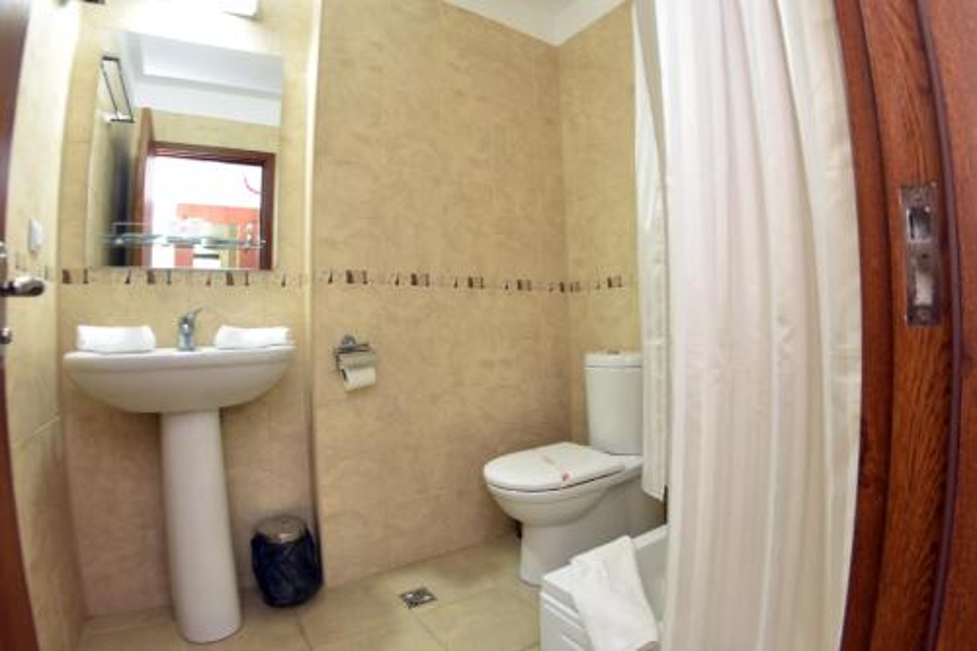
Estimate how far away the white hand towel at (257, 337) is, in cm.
167.1
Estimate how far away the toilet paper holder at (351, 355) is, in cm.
185.4
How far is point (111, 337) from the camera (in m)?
1.400
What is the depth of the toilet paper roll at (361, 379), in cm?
184.0
